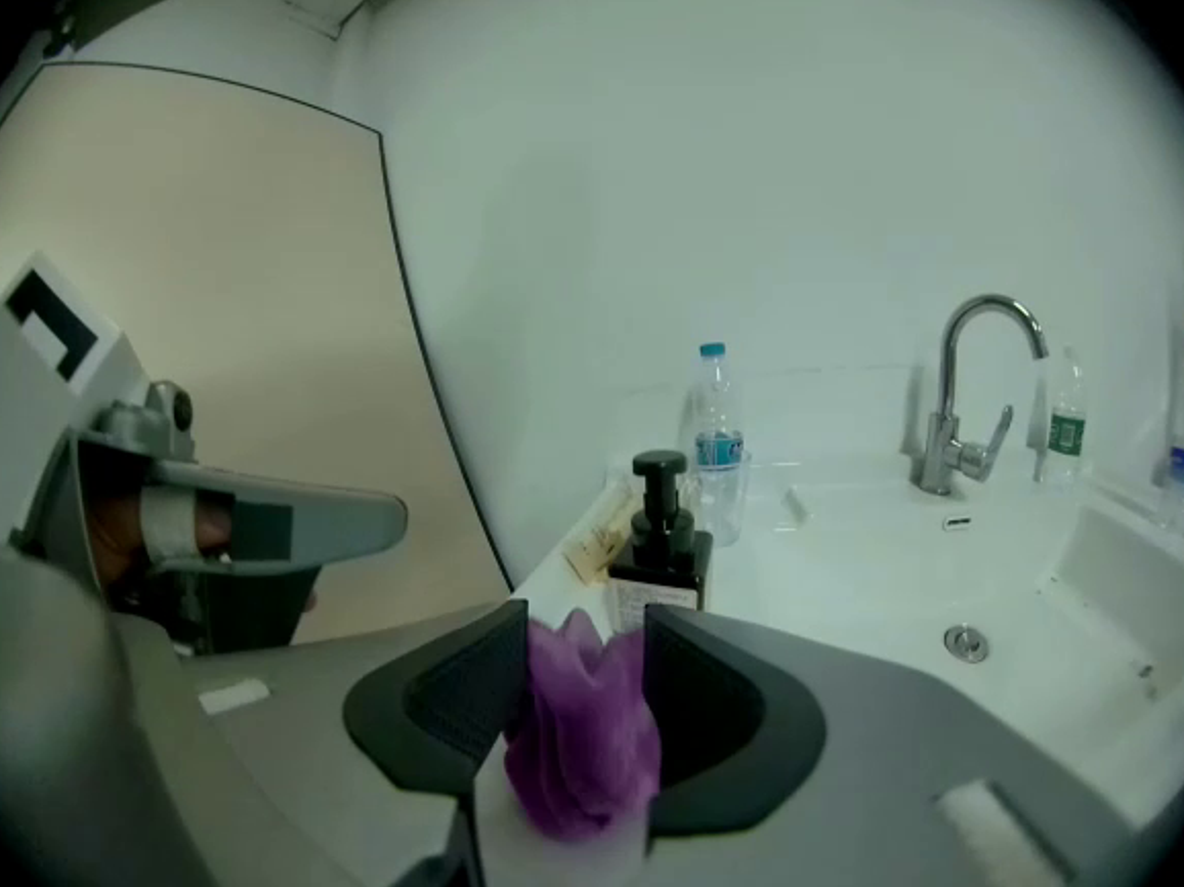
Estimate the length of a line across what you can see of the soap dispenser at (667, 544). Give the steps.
True span ≈ 5.8 cm
Edge pixels: (629, 539), (709, 550)
Span in the image = sqrt((709 - 629)^2 + (550 - 539)^2) = 81 px
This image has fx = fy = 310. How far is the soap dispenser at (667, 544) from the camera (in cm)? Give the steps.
Depth = focal length * true span / span in the image = 310 * 5.8 / 81 = 22.2 cm
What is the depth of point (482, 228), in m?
0.49
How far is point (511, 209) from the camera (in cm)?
46.6
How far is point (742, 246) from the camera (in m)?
0.37
